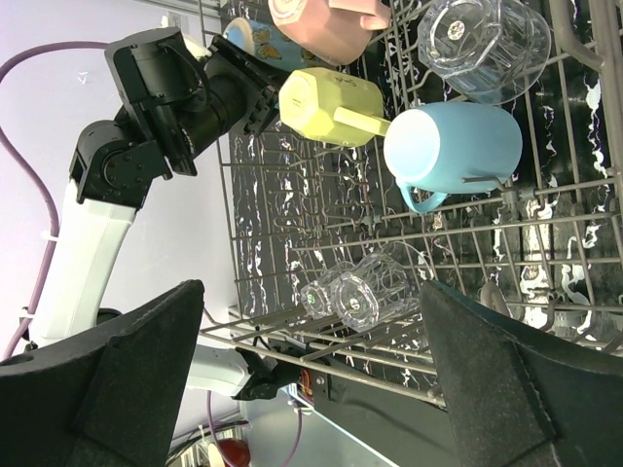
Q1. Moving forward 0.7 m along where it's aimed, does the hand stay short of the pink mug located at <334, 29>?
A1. No.

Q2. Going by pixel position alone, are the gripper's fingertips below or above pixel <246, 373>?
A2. The gripper's fingertips appear above pixel <246, 373> in the photo.

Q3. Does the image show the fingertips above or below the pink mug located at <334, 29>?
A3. In the image, the fingertips are below the pink mug located at <334, 29>.

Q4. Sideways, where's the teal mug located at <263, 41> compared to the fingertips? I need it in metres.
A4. Estimate: 0.06 m left.

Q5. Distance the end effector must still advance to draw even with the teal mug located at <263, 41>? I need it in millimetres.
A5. Roughly 396 mm.

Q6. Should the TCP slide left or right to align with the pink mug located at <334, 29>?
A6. My answer: right.

